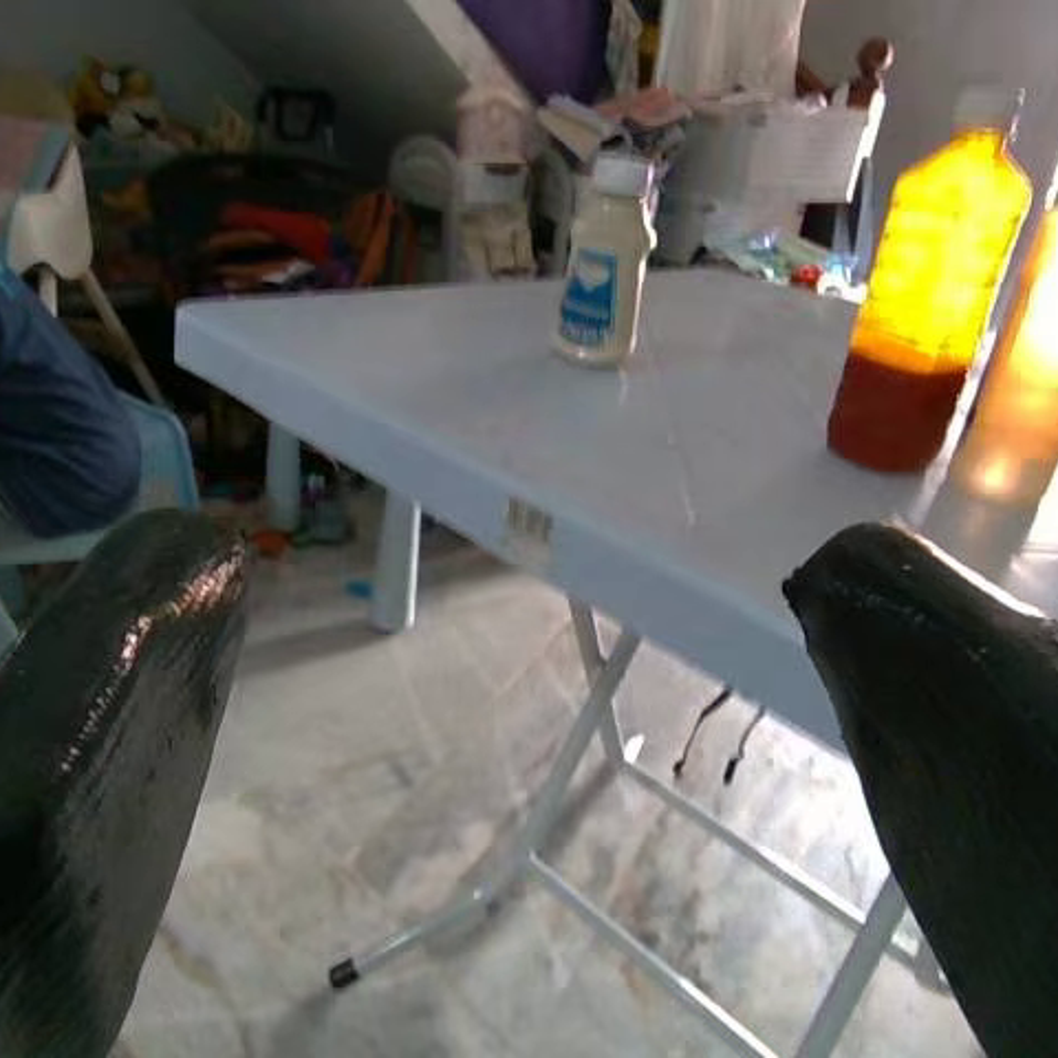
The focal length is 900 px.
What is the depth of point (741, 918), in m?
1.14
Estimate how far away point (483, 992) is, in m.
1.01
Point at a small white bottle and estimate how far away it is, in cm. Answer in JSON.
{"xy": [605, 256], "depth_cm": 61.4}
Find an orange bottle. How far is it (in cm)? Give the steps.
Pixel: (924, 276)
Edges: (876, 257), (995, 298)
Apparent size = sqrt((995 - 876)^2 + (298 - 257)^2) = 126 px
Physical size ≈ 6.4 cm
Depth = focal length * physical size / apparent size = 900 * 6.4 / 126 = 45.7 cm
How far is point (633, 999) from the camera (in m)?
1.02
